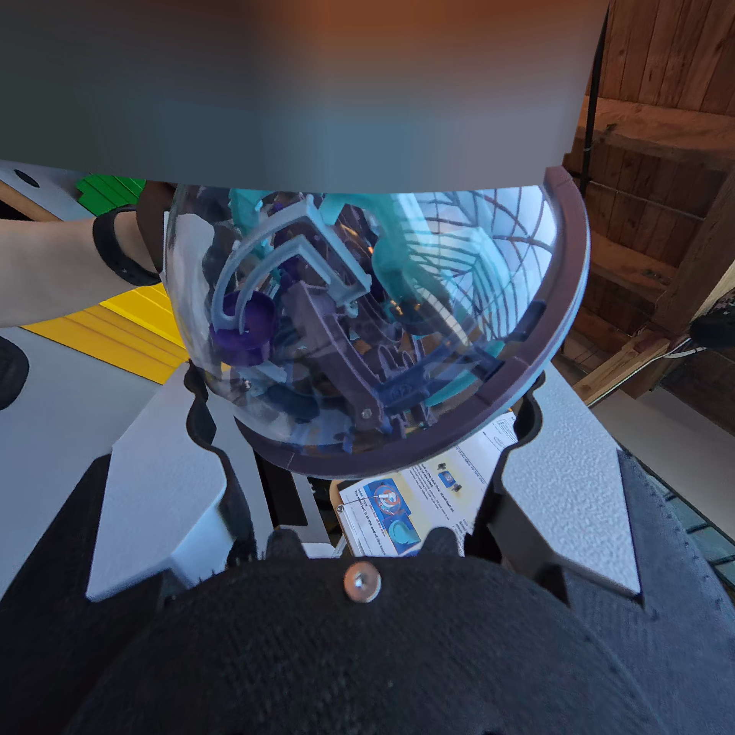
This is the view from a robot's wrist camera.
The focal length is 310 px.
### How far is point [724, 330] from where the picture was taken? Use centimeters.
207.0

### Distance from point [319, 487] to point [242, 370]? Use centimeters.
190.8

### Estimate the camera's range to point [684, 433]. Use centimeters.
320.3

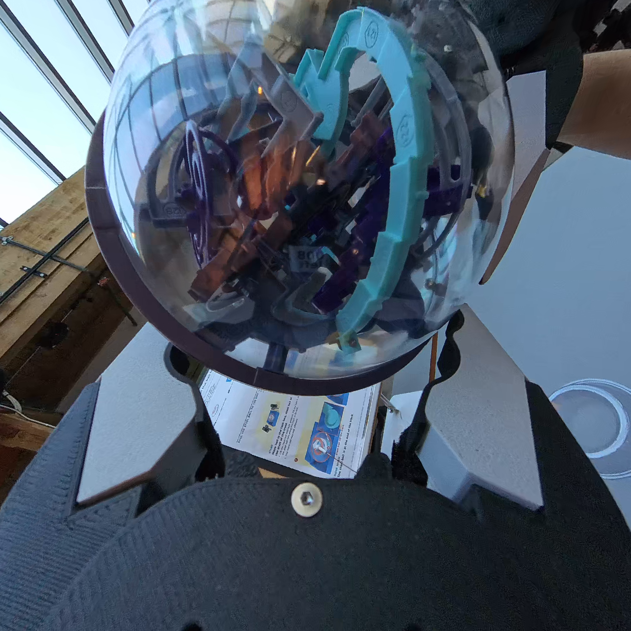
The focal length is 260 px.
### How far is point [43, 297] from where the picture was taken? Use centimeters.
259.1

### Distance from point [43, 297] to point [72, 413]? Use centimeters.
362.7

### Estimate the camera's range to point [559, 94]. Use centimeters.
12.2

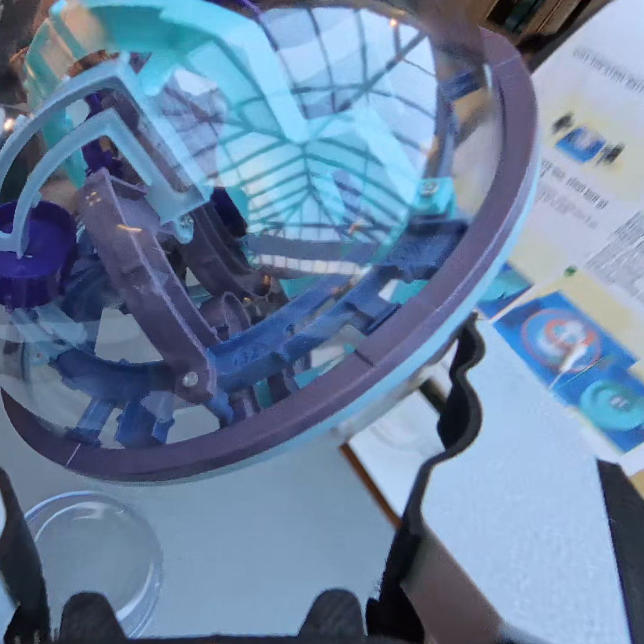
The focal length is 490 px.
### How far is point [74, 455] from where the picture was taken? Use centimeters.
10.0

### Distance from point [214, 517] to point [57, 575]? Use centimeters.
12.9

### Estimate the camera's range to point [142, 204]. Use centimeters.
9.2

